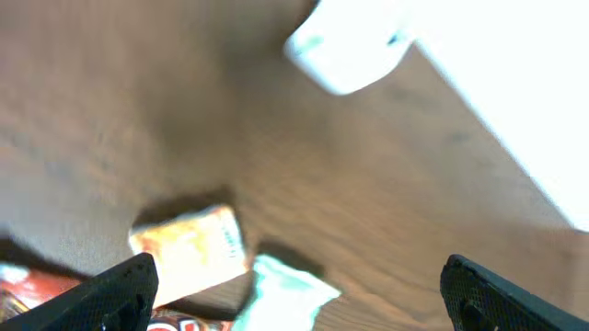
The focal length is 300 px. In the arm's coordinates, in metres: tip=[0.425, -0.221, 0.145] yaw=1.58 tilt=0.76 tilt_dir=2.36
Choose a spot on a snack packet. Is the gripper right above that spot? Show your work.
Snack packet: pixel (193, 244)
Where the gripper would land: (184, 219)
Error right in the picture ≈ 0.007 m
Error up in the picture ≈ -0.018 m
Picture right, in the arm's axes = (cos(yaw), sin(yaw)) = (cos(1.58), sin(1.58)) = (-0.009, 1.000)
Picture up, in the arm's axes = (-sin(yaw), cos(yaw)) = (-1.000, -0.009)
Move = error right × picture right + error up × picture up = 0.007 × (-0.009, 1.000) + (-0.018) × (-1.000, -0.009) = (0.018, 0.007) m
New position = tip + move = (0.425, -0.221) + (0.018, 0.007) = (0.443, -0.214) m
Length of the move = √(0.018² + 0.007²) = 0.019 m
Lined up (within 0.02 m)? 0.019 < 0.02, so yes
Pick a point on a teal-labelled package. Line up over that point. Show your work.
Teal-labelled package: pixel (291, 295)
Where the gripper would land: (184, 219)
Error right in the picture ≈ 0.087 m
Error up in the picture ≈ -0.069 m
Picture right, in the arm's axes = (cos(yaw), sin(yaw)) = (cos(1.58), sin(1.58)) = (-0.009, 1.000)
Picture up, in the arm's axes = (-sin(yaw), cos(yaw)) = (-1.000, -0.009)
Move = error right × picture right + error up × picture up = 0.087 × (-0.009, 1.000) + (-0.069) × (-1.000, -0.009) = (0.068, 0.088) m
New position = tip + move = (0.425, -0.221) + (0.068, 0.088) = (0.493, -0.133) m
Length of the move = √(0.068² + 0.088²) = 0.111 m
Lined up before the move (within 0.02 m)? 0.111 ≥ 0.02, so no
